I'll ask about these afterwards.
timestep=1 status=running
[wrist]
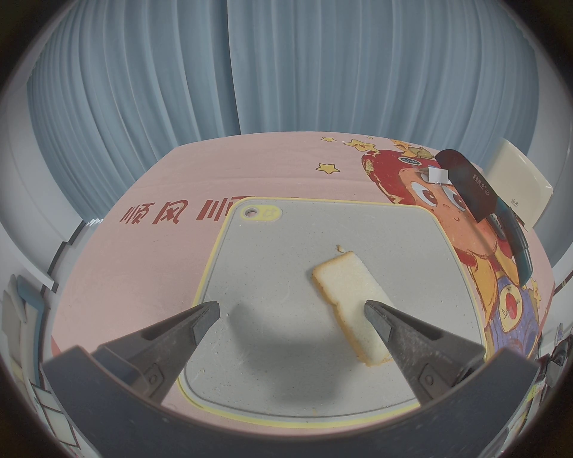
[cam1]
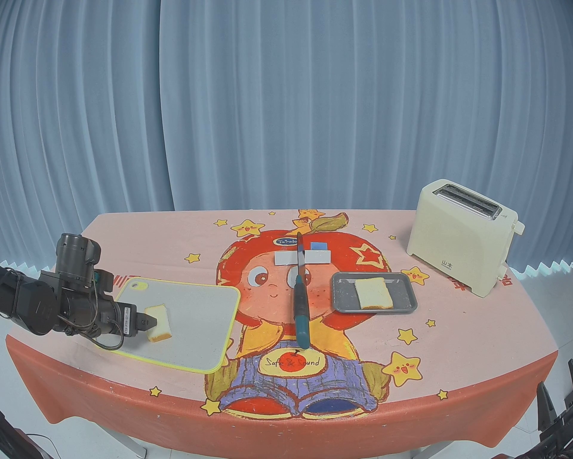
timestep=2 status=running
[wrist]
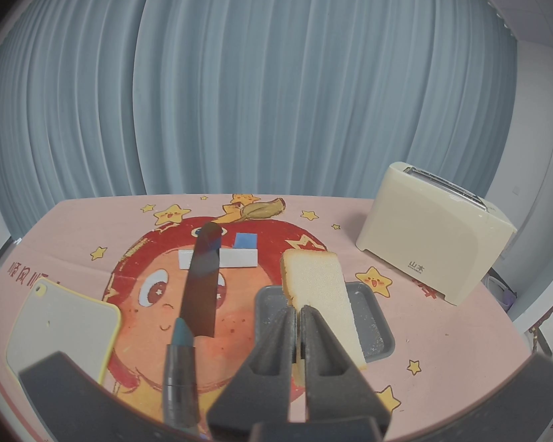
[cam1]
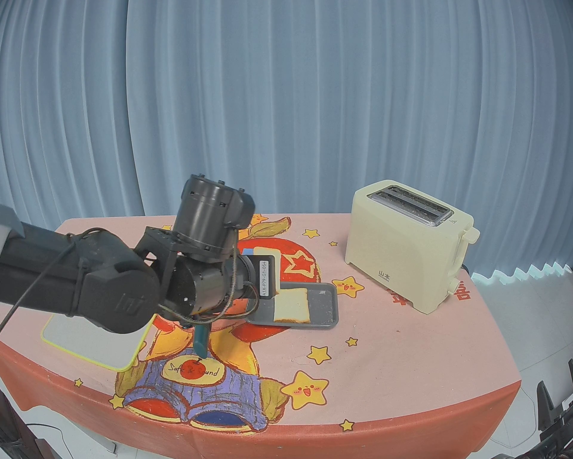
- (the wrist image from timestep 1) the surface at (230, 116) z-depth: 72.6 cm
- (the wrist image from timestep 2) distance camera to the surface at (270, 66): 64.4 cm
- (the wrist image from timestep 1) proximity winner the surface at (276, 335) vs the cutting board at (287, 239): the surface at (276, 335)
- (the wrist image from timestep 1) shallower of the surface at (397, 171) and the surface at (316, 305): the surface at (316, 305)
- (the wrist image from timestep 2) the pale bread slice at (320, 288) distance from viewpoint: 9.2 cm
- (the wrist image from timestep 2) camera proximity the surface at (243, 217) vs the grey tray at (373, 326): the grey tray at (373, 326)
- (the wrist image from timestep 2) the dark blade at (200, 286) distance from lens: 17.2 cm
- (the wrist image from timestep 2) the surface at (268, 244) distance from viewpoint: 30.3 cm
